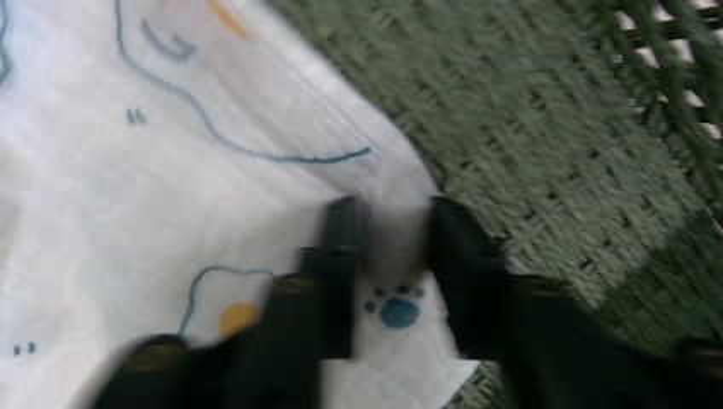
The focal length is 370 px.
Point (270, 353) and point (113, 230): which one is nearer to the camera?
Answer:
Point (270, 353).
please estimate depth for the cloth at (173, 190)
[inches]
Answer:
Approximately 3.4in.
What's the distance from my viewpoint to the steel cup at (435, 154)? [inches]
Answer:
Not in this picture.
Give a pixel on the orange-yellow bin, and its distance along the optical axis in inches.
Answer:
Not in the image.
